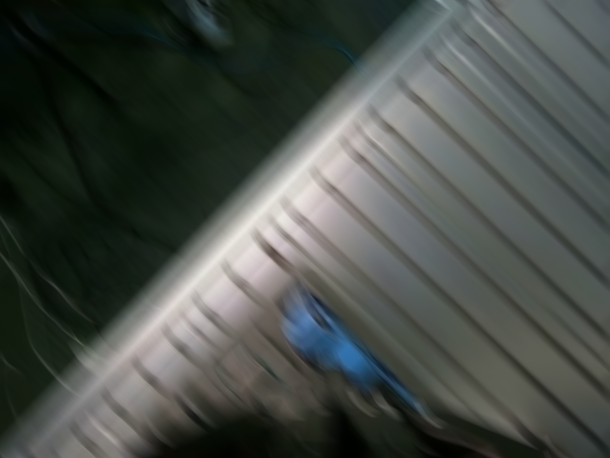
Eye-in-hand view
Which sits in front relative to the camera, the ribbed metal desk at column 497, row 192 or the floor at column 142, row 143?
The ribbed metal desk is closer.
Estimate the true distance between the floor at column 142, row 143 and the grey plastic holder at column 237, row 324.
About 101.7 centimeters apart.
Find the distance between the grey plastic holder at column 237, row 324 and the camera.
Around 33.8 centimeters.
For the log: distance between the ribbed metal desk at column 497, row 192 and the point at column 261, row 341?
It comes to 26.0 centimeters.
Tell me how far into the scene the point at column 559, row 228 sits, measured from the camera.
Maybe 36.0 centimeters.
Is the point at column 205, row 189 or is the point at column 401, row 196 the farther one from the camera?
That's the point at column 205, row 189.
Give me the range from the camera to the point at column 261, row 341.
I'd say 32.8 centimeters.
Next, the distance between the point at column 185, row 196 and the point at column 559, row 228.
Somewhere around 103.1 centimeters.
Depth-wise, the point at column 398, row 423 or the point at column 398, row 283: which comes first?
the point at column 398, row 423
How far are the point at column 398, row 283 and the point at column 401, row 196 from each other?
About 8.3 centimeters.
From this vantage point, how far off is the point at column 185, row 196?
Its depth is about 117.6 centimeters.
